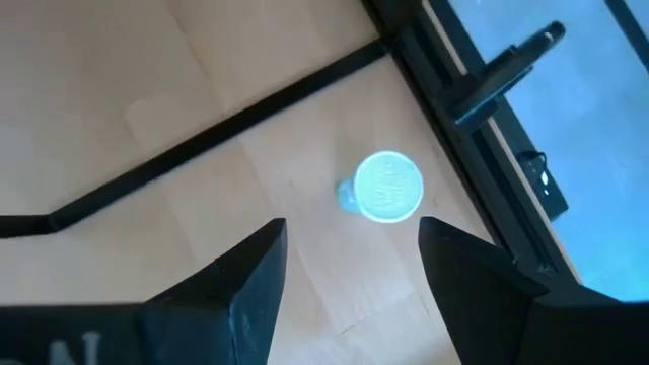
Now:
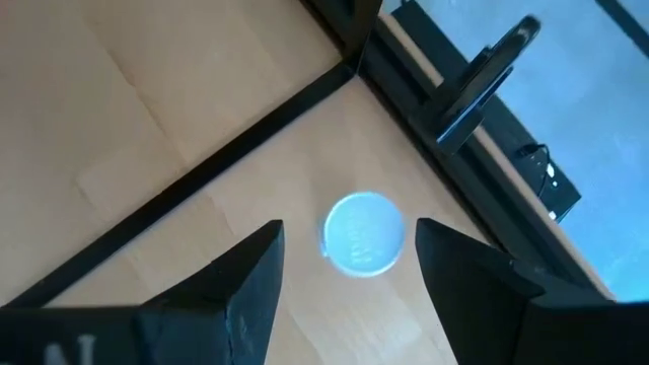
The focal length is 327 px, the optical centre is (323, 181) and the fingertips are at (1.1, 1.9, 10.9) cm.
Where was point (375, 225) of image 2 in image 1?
[400, 180]
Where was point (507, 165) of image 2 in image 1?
[513, 159]
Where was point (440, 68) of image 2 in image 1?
[464, 59]
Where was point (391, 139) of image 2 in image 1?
[411, 116]
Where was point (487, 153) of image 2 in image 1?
[497, 142]
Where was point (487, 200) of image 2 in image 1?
[489, 183]
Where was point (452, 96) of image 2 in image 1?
[474, 86]
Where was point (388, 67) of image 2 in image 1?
[420, 51]
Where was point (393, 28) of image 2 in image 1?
[431, 16]
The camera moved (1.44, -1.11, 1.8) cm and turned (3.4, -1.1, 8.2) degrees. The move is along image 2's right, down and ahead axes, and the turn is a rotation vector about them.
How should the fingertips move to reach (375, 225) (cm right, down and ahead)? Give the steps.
Match in image 1: (400, 180)
Lens distortion: small
Corrected for the turn = (400, 180) rotated by (-3.4, 1.1, -8.2) degrees = (407, 188)
Disparity in y = 188 − 225 = -37 px
Pixels from centre = 188 − 181 = 7 px
Depth = (focal length × move down − pixels from centre × move ahead) / disparity = (327 × (-1.11) − 7 × 1.8) / (-37) = (-362.97 − 12.6) / (-37) = -375.57 / (-37) = 10.2 cm
Right of the camera = (x − centre x) × depth / focal length = (375 − 323) × 10.2 / 327 = 1.6 cm
Down from the camera = (y − centre y) × depth / focal length = (225 − 181) × 10.2 / 327 = 1.4 cm
From the fingertips = (right, down, depth) − fingertips = (1.6, 1.4, 10.2) − (1.1, 1.9, 10.9) = (0.5, -0.5, -0.7) cm
Between the fingers? yes
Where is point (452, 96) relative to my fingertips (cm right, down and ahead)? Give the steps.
Match in image 1: (474, 86)
Lens distortion: small, but the parallax is too slight for a reliable depth
Depth by eye ≈ 14.0 cm
Right of the camera = (x − centre x) × depth / focal length = (452 − 323) × 14.0 / 327 = 5.5 cm
Down from the camera = (y − centre y) × depth / focal length = (96 − 181) × 14.0 / 327 = -3.6 cm
From the fingertips = (right, down, depth) − fingertips = (5.5, -3.6, 14.0) − (1.1, 1.9, 10.9) = (4.4, -5.5, 3.1) cm
Between the fingers? no
